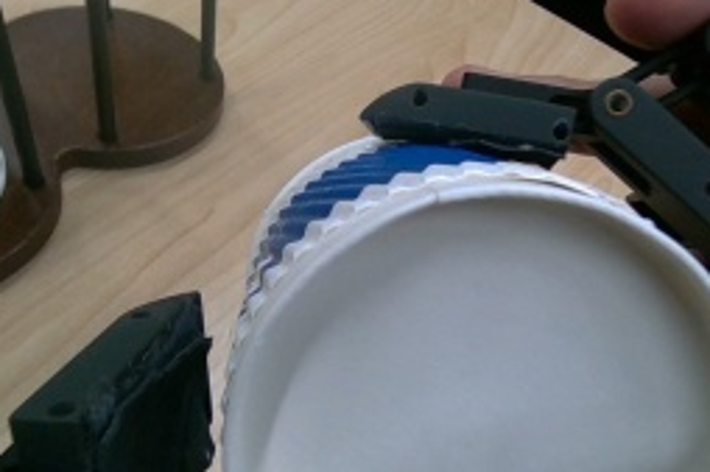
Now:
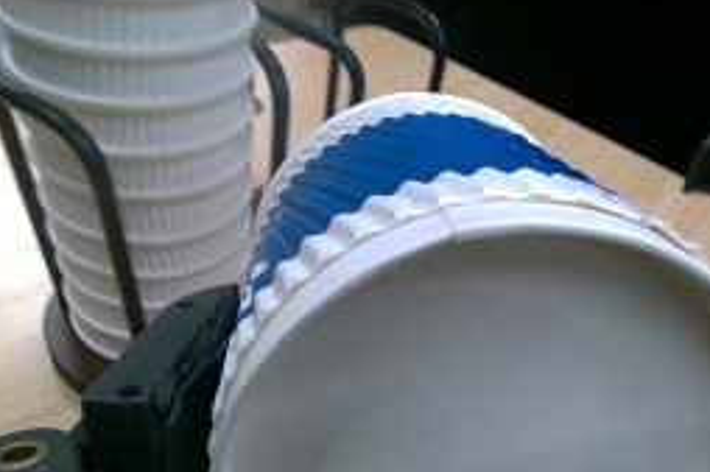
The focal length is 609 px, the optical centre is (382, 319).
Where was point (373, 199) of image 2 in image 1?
moved
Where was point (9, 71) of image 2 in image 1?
out of view
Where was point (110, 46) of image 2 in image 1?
out of view
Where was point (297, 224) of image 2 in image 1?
on the gripper
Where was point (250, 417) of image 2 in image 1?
on the gripper
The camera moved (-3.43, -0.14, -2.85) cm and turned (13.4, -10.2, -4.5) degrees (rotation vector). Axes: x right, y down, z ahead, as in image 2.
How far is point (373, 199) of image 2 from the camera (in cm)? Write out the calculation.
In image 1: it moved, so can't triangulate
Depth ≈ 7.1 cm
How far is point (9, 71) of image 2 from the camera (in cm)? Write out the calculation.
In image 1: out of view, so can't triangulate
Depth ≈ 18.2 cm
